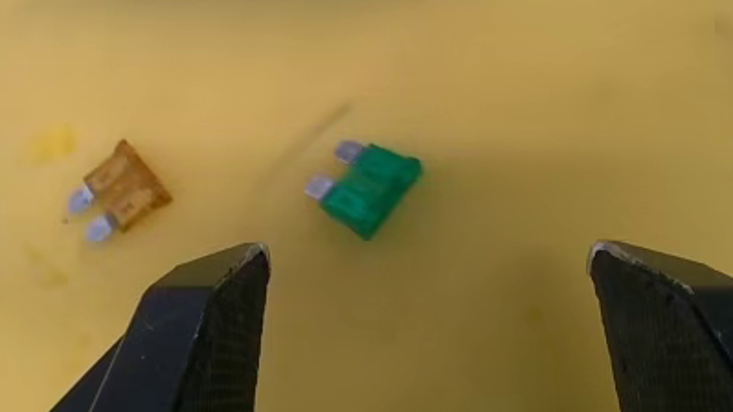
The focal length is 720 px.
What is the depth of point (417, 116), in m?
0.144
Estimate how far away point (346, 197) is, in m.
0.135
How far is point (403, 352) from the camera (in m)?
0.114
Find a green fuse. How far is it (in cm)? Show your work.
Pixel: (381, 175)
Edge pixels: (334, 218), (387, 149)
Span in the image = sqrt((387 - 334)**2 + (218 - 149)**2) = 87 px
Physical span ~ 1.7 cm
Distance from the camera = focal length * physical span / span in the image = 720 * 1.7 / 87 = 14.1 cm
